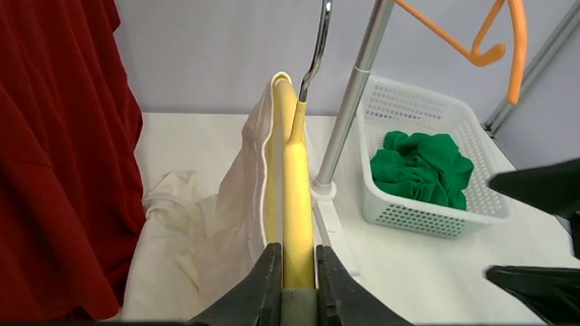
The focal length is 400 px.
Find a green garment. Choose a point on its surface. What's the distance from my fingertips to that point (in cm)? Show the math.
Where the fingertips would meet: pixel (303, 254), depth ≈ 14.9 cm
Green garment: pixel (423, 168), depth ≈ 66.9 cm
Ahead = object depth - fingertip depth = 66.9 - 14.9 = 52.0 cm
Right of the fingertips ≈ 19.6 cm
Down from the fingertips ≈ -7.8 cm
Total distance = √(ahead² + right² + down²) = √(52.0² + 19.6² + (-7.8)²) = 56.1 cm
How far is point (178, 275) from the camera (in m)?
0.476
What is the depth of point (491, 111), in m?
1.028
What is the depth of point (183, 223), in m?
0.541
